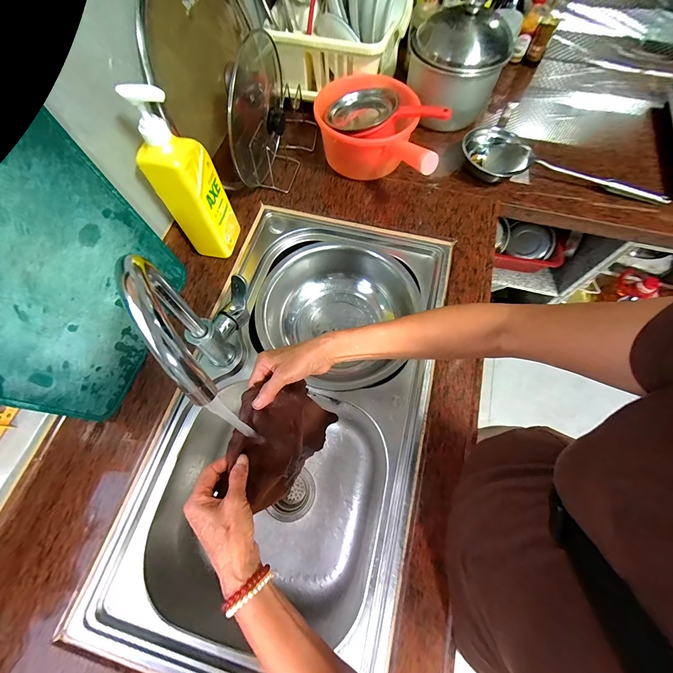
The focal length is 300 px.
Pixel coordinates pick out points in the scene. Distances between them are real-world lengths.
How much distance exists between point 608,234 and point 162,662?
1.093 metres

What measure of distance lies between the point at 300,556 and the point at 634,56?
5.310ft

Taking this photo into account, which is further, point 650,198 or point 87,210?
point 650,198

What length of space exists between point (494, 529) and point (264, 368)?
1.018 ft

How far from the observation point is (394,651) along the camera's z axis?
387mm

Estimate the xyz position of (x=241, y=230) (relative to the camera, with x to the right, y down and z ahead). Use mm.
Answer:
(-201, -224, 642)

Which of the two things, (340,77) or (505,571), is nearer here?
(505,571)

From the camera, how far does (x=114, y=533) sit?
468mm

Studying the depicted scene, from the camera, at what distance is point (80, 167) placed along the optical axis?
370mm

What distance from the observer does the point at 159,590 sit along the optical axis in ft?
1.466

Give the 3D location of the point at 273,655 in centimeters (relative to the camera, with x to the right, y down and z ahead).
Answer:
(-5.1, 26.1, 24.9)

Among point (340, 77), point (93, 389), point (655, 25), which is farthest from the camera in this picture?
point (655, 25)

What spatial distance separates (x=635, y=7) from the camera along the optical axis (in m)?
0.841

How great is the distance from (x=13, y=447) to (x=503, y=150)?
1076mm

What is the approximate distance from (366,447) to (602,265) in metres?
0.832

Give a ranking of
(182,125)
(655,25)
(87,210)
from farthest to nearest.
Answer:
(655,25)
(182,125)
(87,210)

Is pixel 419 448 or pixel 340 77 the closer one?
pixel 419 448

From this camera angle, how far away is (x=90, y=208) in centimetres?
39.4

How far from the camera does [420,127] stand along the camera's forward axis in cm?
78.0

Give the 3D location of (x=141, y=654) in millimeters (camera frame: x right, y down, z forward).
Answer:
(-257, 420, 402)

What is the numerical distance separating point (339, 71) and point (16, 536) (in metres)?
1.013

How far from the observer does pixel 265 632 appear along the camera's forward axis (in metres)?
0.256

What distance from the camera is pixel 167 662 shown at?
398 mm
